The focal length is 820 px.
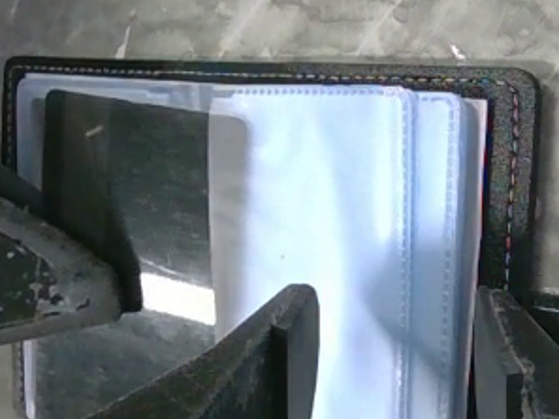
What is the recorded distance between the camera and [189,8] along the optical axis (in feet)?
0.662

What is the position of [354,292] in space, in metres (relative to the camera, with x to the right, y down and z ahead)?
(0.015, 0.016, 0.162)

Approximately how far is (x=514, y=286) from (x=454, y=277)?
11 mm

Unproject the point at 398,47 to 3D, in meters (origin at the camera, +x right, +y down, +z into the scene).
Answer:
(0.024, -0.033, 0.163)

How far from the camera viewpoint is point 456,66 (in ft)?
0.503

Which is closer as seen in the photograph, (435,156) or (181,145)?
(435,156)

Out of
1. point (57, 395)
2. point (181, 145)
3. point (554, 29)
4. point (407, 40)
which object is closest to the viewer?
point (554, 29)

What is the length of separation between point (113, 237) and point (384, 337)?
8.4cm

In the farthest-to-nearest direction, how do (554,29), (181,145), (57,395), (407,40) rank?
(57,395) → (181,145) → (407,40) → (554,29)

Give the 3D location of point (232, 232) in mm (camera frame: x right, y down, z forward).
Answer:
(-9, 5, 185)

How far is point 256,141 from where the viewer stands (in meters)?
0.177

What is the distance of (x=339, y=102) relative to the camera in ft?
0.529

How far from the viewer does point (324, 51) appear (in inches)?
6.90

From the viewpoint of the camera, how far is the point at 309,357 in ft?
0.505

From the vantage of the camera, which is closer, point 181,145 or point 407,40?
point 407,40

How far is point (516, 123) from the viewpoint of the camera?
143mm

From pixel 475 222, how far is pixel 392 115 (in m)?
0.026

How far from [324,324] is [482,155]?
1.95 inches

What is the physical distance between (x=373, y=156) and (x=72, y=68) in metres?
0.101

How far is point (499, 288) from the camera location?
0.476 feet

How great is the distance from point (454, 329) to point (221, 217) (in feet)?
0.205

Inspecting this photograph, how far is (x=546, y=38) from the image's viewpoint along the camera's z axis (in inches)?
5.56
